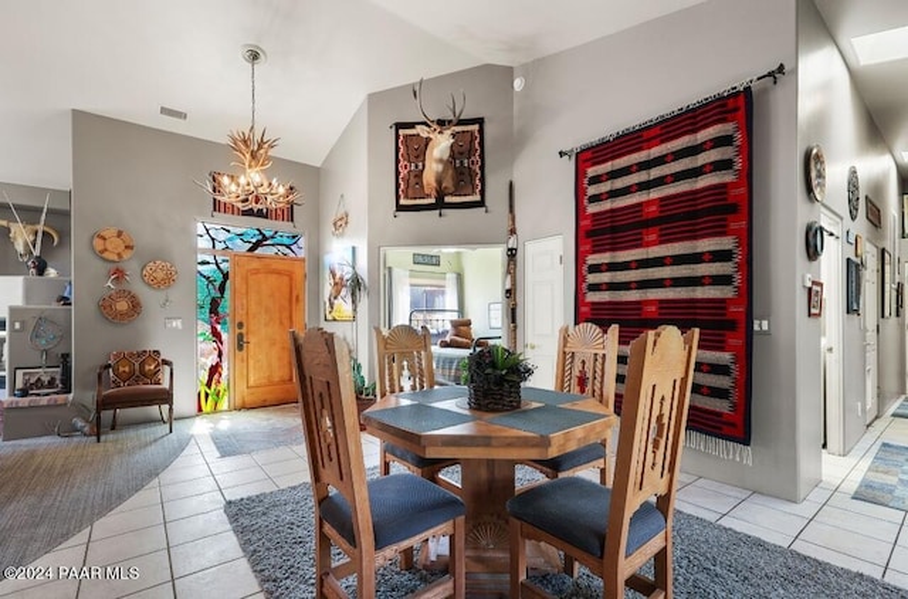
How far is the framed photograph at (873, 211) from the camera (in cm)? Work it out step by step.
Endpoints: (866, 195), (881, 228)
Physical span: about 39.1 cm
Span in pixels = sqrt((881 - 866)^2 + (228 - 195)^2) = 36 px
Focal length: about 440 px
Distance from the camera = focal length * physical span / span in pixels = 440 * 39.1 / 36 = 477.9 cm
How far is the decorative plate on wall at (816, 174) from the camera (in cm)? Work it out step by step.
Endpoints: (816, 145), (815, 202)
Physical span: about 38.8 cm
Span in pixels = sqrt((816 - 815)^2 + (202 - 145)^2) = 57 px
Distance from the camera = focal length * physical span / span in pixels = 440 * 38.8 / 57 = 299.5 cm
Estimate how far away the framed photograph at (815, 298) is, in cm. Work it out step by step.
Endpoints: (815, 280), (814, 317)
Physical span: about 25.5 cm
Span in pixels = sqrt((815 - 814)^2 + (317 - 280)^2) = 37 px
Distance from the camera = focal length * physical span / span in pixels = 440 * 25.5 / 37 = 303.2 cm
